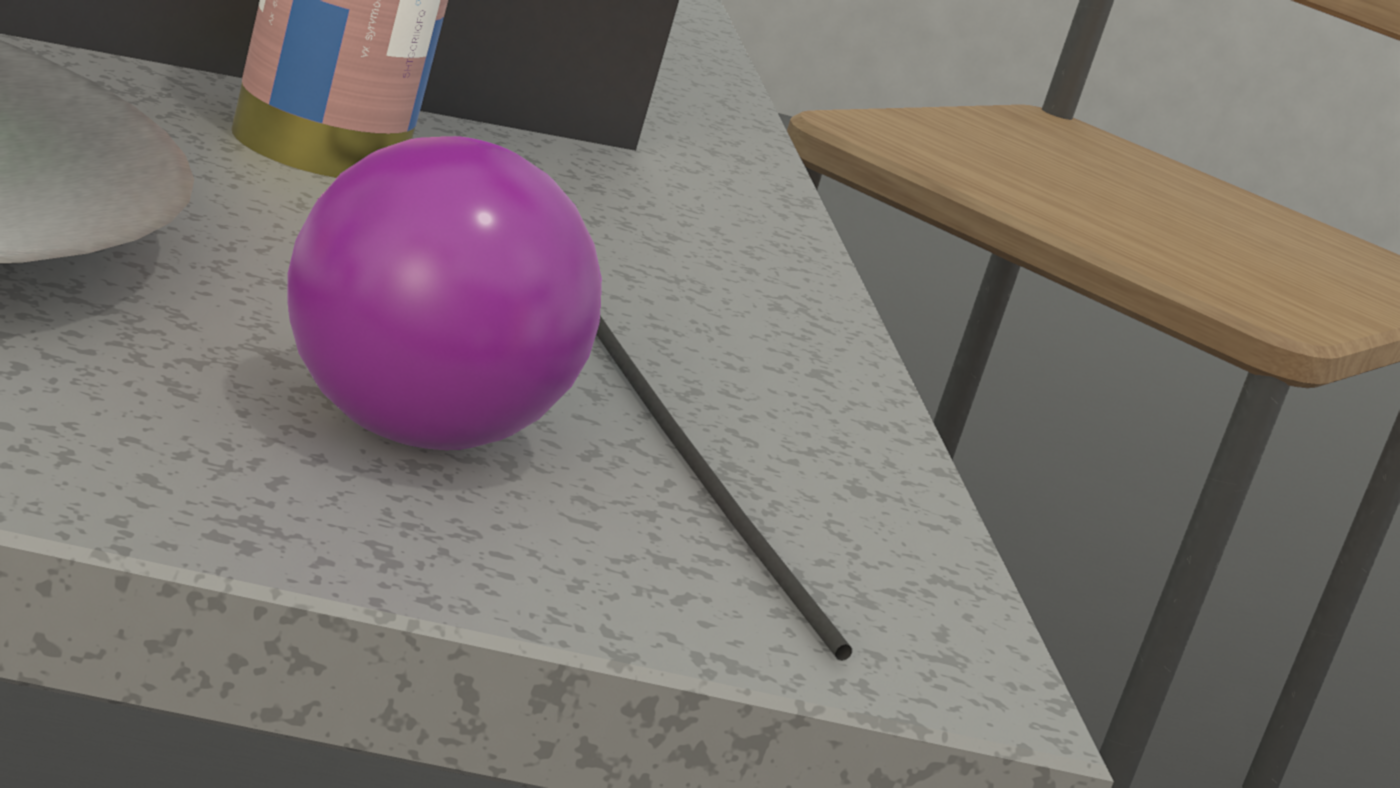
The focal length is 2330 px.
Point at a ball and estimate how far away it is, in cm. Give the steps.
Location: (444, 293)
Opposite edges: (333, 182), (554, 403)
Size in pixels = sqrt((554 - 333)^2 + (403 - 182)^2) = 313 px
Physical size: about 6.4 cm
Depth = focal length * physical size / size in pixels = 2330 * 6.4 / 313 = 47.6 cm
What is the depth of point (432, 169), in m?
0.474
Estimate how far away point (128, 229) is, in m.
0.519
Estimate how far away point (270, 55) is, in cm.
66.2
